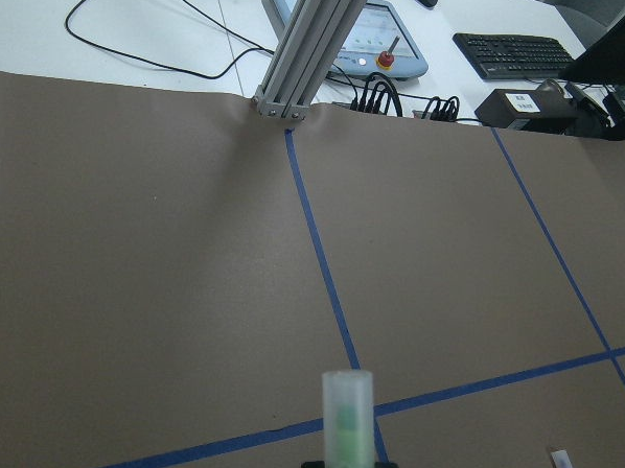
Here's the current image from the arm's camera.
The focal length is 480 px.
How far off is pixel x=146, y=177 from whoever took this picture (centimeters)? Roughly 50.7 cm.
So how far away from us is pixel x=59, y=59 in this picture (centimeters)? Looks like 67.4 cm.
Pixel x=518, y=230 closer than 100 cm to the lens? Yep
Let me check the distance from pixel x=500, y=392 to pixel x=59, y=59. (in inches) Approximately 28.2 in.
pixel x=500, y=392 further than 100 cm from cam Nope
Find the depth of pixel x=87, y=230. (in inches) Pixel x=87, y=230 sits about 17.8 in away.
